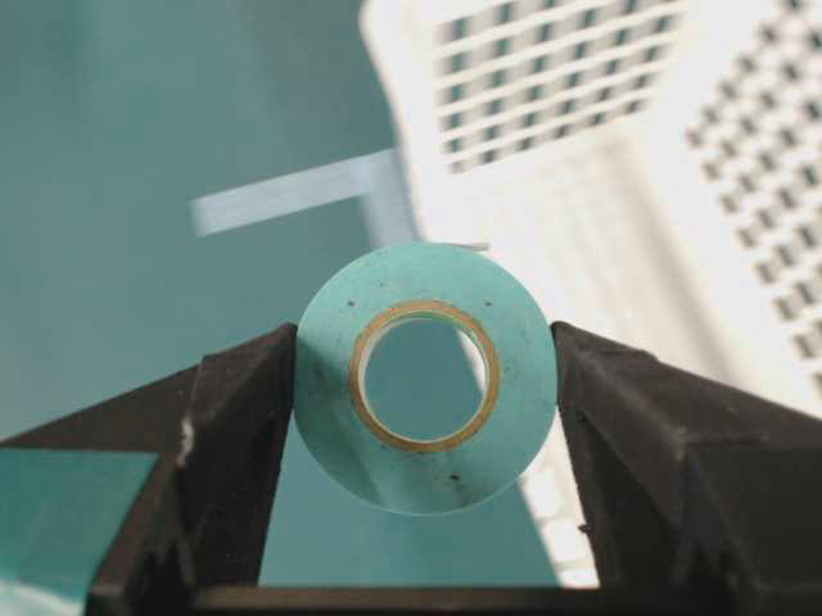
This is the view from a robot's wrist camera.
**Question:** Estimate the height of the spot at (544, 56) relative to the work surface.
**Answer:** 0.07 meters

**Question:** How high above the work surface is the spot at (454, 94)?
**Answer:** 0.07 meters

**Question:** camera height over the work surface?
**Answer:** 0.32 meters

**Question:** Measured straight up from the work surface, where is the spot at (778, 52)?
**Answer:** 0.09 meters

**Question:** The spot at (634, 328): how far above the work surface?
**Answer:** 0.00 meters

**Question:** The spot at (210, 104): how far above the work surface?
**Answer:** 0.00 meters

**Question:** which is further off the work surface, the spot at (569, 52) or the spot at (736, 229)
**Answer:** The spot at (569, 52)

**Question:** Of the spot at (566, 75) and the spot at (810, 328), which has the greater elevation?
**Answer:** The spot at (566, 75)

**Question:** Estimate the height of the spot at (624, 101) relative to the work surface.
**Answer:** 0.03 meters

